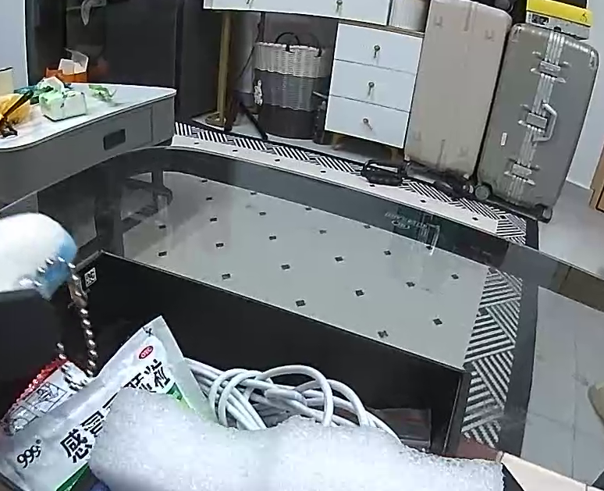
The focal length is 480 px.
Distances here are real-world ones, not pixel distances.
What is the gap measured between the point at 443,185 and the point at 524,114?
43.9 centimetres

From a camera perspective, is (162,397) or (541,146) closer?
(162,397)

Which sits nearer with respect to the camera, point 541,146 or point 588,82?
point 588,82

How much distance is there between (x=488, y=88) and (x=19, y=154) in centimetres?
154.5

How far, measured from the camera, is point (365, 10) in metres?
1.73

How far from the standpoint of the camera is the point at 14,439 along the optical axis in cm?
13.9

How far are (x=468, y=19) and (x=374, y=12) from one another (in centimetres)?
36.4

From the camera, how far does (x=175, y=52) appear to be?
2091 mm

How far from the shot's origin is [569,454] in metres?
0.25

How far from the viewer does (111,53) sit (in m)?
2.27

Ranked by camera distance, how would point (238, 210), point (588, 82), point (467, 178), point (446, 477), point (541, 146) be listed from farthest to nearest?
point (467, 178)
point (541, 146)
point (588, 82)
point (238, 210)
point (446, 477)

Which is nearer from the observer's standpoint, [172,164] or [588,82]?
[172,164]

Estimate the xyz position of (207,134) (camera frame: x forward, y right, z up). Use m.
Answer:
(2.120, -0.420, 0.514)

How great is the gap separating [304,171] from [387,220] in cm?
134.2

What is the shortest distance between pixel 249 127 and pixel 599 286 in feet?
6.67

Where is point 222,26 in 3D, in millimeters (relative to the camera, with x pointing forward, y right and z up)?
(2175, -382, 1101)

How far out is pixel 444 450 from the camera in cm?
14.3

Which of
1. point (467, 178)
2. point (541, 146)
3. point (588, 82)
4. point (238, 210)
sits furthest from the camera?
point (467, 178)

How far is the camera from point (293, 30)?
2.31 metres

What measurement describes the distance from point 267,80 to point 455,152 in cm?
89.8

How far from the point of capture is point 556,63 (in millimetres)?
1473

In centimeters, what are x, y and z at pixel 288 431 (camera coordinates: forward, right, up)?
(9.4, -0.3, -3.8)

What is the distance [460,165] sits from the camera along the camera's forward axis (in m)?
1.84
